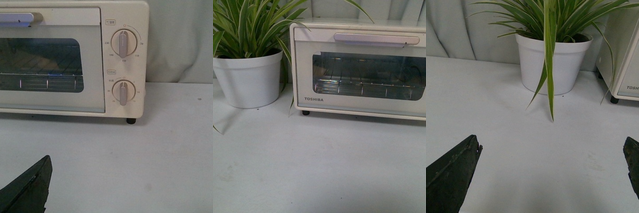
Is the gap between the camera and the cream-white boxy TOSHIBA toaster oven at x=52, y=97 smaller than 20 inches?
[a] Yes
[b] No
[a]
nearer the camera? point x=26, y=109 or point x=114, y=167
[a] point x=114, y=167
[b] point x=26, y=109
[a]
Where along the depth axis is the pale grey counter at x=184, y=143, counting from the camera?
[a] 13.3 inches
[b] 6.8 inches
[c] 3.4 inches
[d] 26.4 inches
[a]
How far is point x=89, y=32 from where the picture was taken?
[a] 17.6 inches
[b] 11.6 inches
[b]
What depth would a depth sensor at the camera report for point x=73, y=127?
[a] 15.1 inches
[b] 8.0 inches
[a]
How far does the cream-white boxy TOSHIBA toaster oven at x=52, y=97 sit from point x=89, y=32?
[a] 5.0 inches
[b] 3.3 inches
[a]
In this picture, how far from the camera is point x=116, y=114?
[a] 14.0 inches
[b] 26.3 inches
[a]
